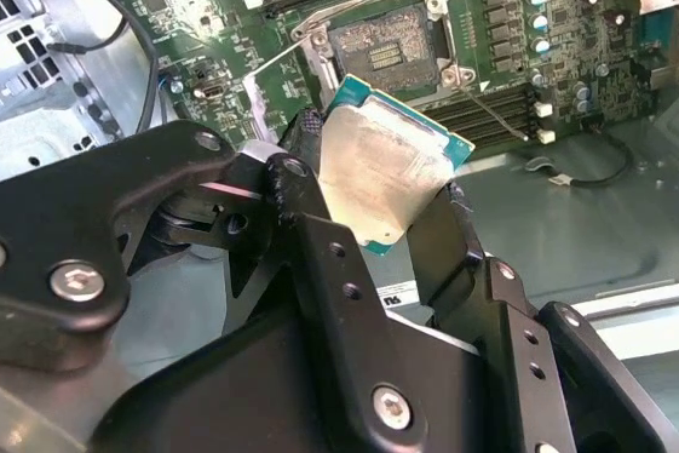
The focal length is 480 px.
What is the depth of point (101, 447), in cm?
5.2
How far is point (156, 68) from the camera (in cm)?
28.4
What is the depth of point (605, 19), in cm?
28.1
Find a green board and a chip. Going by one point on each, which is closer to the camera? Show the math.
Green board: pixel (563, 22), depth ≈ 28.3 cm
Chip: pixel (384, 149), depth ≈ 14.1 cm
Depths: 14.1 < 28.3
Closer to the camera: chip
